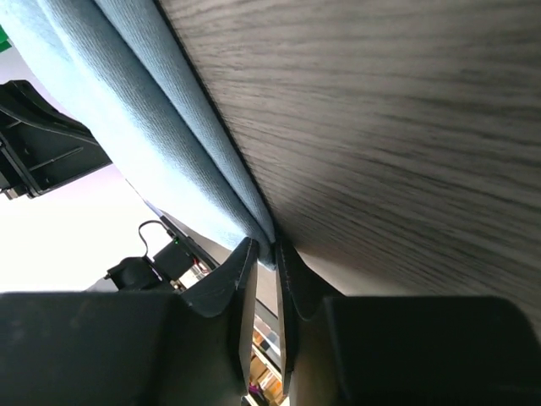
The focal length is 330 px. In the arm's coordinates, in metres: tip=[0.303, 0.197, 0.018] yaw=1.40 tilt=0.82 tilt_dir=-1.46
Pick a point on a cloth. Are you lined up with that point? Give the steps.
Cloth: at (107, 58)
Where the gripper would land, going straight down: (265, 242)
Error right in the picture ≈ -0.062 m
Error up in the picture ≈ 0.069 m
Picture right, in the arm's axes = (cos(yaw), sin(yaw)) = (cos(1.40), sin(1.40)) = (0.170, 0.985)
Picture up, in the arm's axes = (-sin(yaw), cos(yaw)) = (-0.985, 0.170)
Move = error right × picture right + error up × picture up = -0.062 × (0.170, 0.985) + 0.069 × (-0.985, 0.170) = (-0.079, -0.049) m
Target = tip + move = (0.303, 0.197) + (-0.079, -0.049) = (0.224, 0.148) m
Length of the move = √((-0.079)² + (-0.049)²) = 0.093 m
Lined up (within 0.02 m)? 0.093 ≥ 0.02, so no
